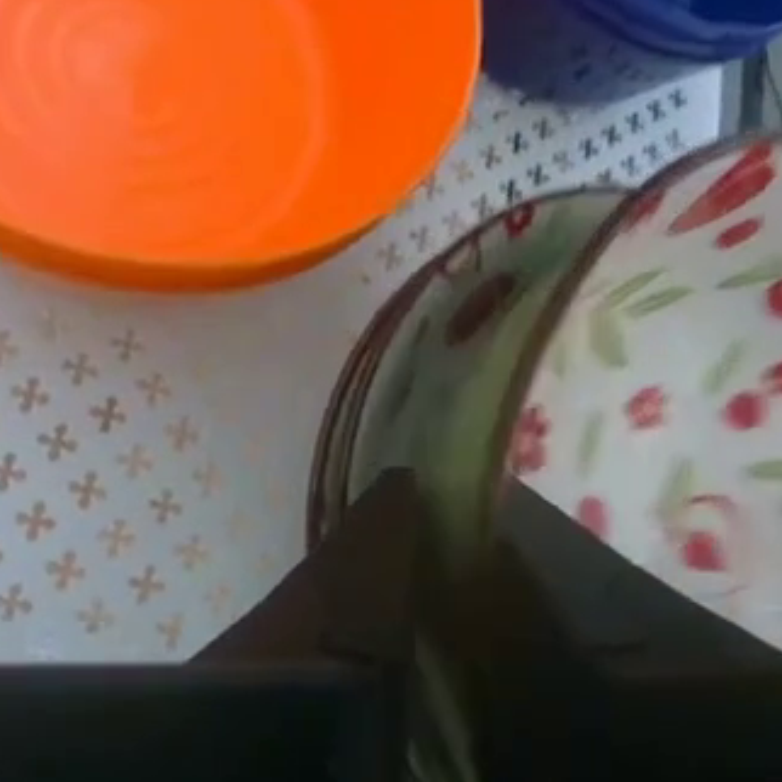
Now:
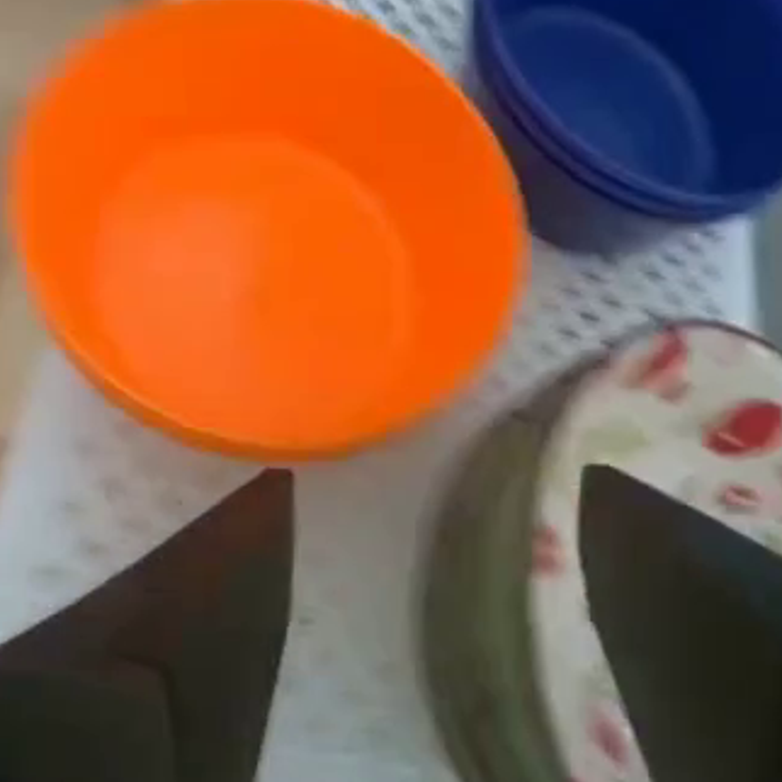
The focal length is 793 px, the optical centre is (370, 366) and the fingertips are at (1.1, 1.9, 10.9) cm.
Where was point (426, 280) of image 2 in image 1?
[349, 92]
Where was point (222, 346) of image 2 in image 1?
[72, 139]
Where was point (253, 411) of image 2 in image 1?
[112, 225]
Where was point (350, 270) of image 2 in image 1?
[254, 71]
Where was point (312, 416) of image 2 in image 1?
[193, 239]
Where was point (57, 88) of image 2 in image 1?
out of view
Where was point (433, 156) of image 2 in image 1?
out of view
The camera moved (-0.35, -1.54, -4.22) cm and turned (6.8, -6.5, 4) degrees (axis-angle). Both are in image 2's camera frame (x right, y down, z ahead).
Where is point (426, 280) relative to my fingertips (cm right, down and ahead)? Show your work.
Match in image 1: (349, 92)
Lens distortion: small
Without the rotation = (349, 92) rotated by (-6.8, 6.5, -4) degrees = (423, 192)
Disparity in y = 192 - 280 = -88 px
Pixels from centre = 192 - 366 = -174 px
Depth = (focal length · move down - pixels from centre · move ahead) / disparity = (793 · (-1.54) - (-174) · (-4.22)) / (-88) = (-1221.22 - 734.28) / (-88) = -1955.5 / (-88) = 22.2 cm
Right of the camera = (x - centre x) · depth / focal length = (426 - 370) · 22.2 / 793 = 1.6 cm
Down from the camera = (y - centre y) · depth / focal length = (280 - 366) · 22.2 / 793 = -2.4 cm
Offset = (right, down, depth) - fingertips = (1.6, -2.4, 22.2) - (1.1, 1.9, 10.9) = (0.5, -4.3, 11.3) cm
If I closed now, would that point be between the fingertips? no
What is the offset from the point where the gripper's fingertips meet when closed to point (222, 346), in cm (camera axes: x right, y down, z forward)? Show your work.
Match in image 1: (72, 139)
Lens distortion: small
Without the rotation = (72, 139) rotated by (-6.8, 6.5, -4) degrees = (166, 261)
Disparity in y = 261 - 346 = -85 px
Pixels from centre = 261 - 366 = -105 px
Depth = (focal length · move down - pixels from centre · move ahead) / disparity = (793 · (-1.54) - (-105) · (-4.22)) / (-85) = (-1221.22 - 443.1) / (-85) = -1664.32 / (-85) = 19.6 cm
Right of the camera = (x - centre x) · depth / focal length = (222 - 370) · 19.6 / 793 = -3.7 cm
Down from the camera = (y - centre y) · depth / focal length = (346 - 366) · 19.6 / 793 = -0.5 cm
Offset = (right, down, depth) - fingertips = (-3.7, -0.5, 19.6) - (1.1, 1.9, 10.9) = (-4.8, -2.4, 8.7) cm
If I closed now, would that point be between the fingertips? no
